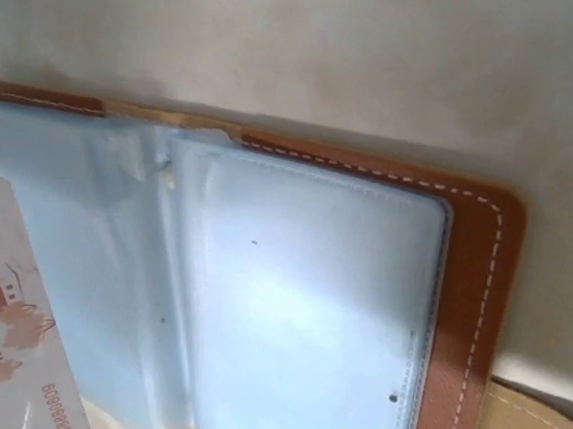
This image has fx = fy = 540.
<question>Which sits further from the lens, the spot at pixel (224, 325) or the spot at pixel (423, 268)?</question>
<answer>the spot at pixel (224, 325)</answer>
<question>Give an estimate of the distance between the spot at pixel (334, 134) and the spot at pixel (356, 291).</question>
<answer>around 3.1 cm</answer>
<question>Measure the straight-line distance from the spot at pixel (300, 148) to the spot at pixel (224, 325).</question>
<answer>around 4.9 cm</answer>
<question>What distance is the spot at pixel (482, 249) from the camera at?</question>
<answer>around 9.1 cm</answer>
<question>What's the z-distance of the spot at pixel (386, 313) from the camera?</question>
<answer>around 10.2 cm</answer>
